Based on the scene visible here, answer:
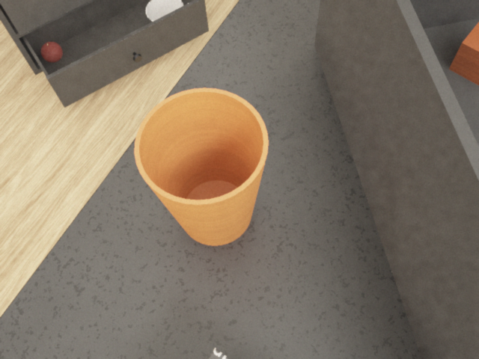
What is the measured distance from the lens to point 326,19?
43.1 cm

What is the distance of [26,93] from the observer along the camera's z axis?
1630mm

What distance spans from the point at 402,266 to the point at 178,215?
0.161m

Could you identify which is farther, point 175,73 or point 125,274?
point 175,73

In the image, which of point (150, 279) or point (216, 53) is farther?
point (216, 53)

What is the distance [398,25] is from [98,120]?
138.7cm

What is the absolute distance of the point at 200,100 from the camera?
0.345 meters

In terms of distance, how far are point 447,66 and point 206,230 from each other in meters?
0.274

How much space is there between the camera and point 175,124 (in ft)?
1.165

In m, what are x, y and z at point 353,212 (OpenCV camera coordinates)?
(0.091, 0.026, 0.414)

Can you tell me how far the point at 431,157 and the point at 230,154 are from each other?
15.5cm

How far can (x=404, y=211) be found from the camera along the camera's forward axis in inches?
13.35

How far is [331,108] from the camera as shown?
18.03 inches

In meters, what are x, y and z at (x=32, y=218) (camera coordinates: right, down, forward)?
(-0.575, 0.107, 1.441)

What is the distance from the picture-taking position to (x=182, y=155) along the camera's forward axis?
0.384 metres

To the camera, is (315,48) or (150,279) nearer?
(150,279)

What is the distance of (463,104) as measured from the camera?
45.1 cm
